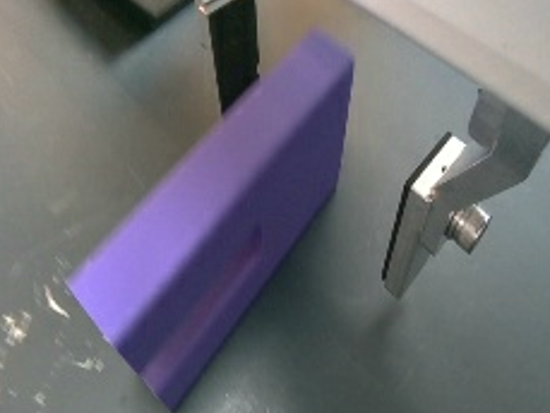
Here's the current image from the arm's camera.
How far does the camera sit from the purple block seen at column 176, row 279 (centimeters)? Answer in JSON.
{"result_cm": 9.6}

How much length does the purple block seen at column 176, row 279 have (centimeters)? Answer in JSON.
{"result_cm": 9.7}

